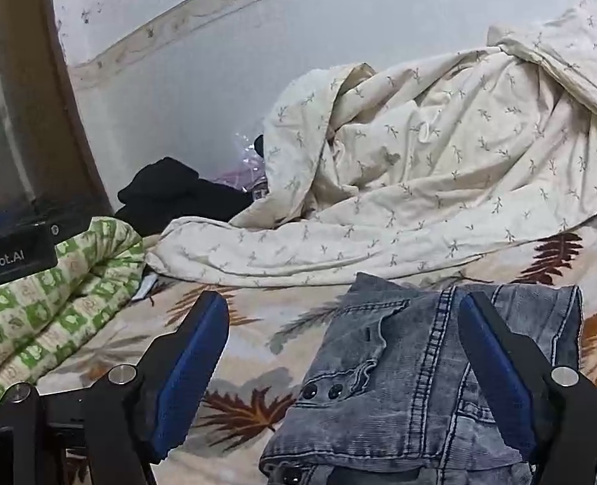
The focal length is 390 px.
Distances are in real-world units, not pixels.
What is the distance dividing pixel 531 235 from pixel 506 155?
0.128 meters

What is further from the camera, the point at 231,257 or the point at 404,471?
the point at 231,257

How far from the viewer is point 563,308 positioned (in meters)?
0.262

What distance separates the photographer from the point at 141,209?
2.834 feet

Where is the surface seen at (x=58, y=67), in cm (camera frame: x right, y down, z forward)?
(-87.6, -57.9, 109.6)

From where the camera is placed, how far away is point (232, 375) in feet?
1.340

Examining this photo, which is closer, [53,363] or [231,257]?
[53,363]

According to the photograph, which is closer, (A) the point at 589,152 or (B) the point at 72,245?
(A) the point at 589,152

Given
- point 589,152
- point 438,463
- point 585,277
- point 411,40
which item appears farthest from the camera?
point 411,40

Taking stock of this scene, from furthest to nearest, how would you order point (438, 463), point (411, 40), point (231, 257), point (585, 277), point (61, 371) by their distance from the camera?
1. point (411, 40)
2. point (231, 257)
3. point (61, 371)
4. point (585, 277)
5. point (438, 463)

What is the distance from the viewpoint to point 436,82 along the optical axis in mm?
573

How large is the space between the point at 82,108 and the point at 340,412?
1.385 m

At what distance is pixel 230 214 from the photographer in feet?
2.442

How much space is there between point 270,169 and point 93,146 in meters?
0.979

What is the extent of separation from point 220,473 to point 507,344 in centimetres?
29.0

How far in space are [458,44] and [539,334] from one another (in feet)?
2.292

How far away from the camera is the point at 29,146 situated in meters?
1.059

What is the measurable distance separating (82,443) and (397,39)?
2.946ft

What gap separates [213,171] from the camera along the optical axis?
3.789 feet

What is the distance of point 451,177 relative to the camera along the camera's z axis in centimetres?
51.6

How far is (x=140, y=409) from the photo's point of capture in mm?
76

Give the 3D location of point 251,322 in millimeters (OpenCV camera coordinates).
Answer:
(-62, 103, 495)

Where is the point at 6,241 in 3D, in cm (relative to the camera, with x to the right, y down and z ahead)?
(-12.9, 0.4, 13.6)
